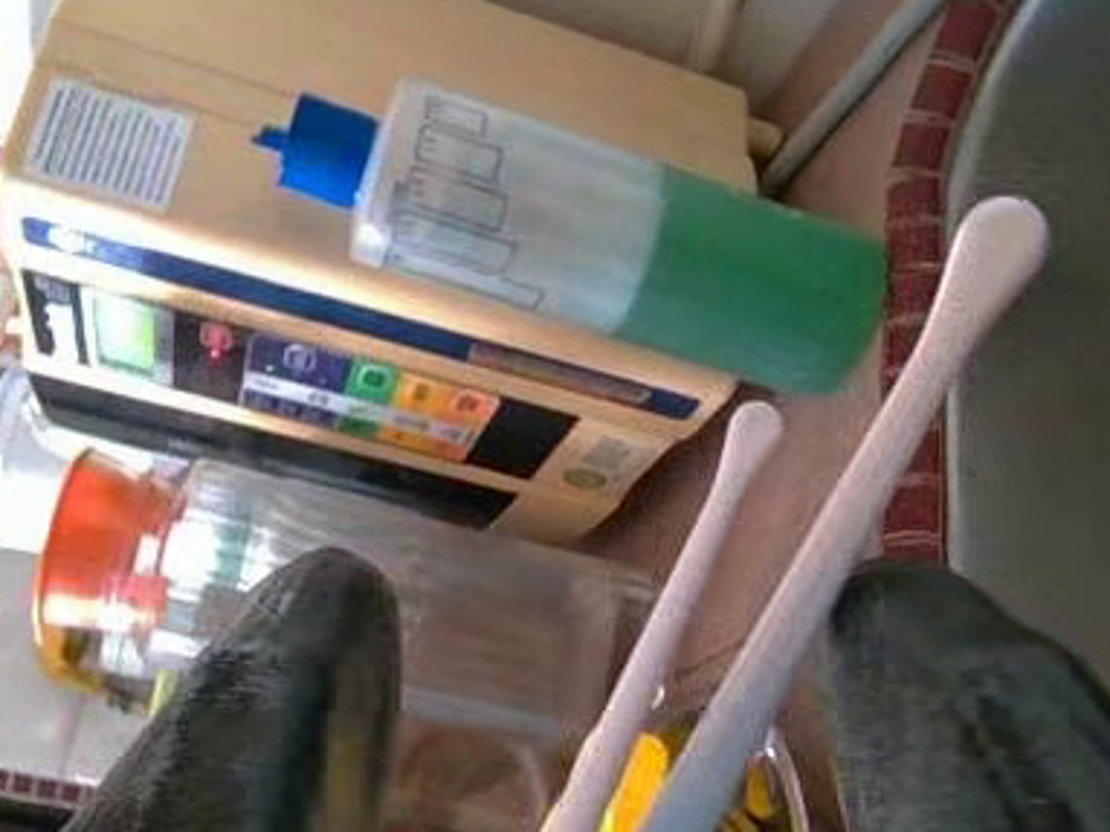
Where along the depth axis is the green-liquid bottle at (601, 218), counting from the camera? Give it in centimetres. Approx. 35.5 centimetres.
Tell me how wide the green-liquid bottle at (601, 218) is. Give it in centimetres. Approx. 5.5 centimetres.
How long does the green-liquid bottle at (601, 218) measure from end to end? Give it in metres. Approx. 0.193 metres.
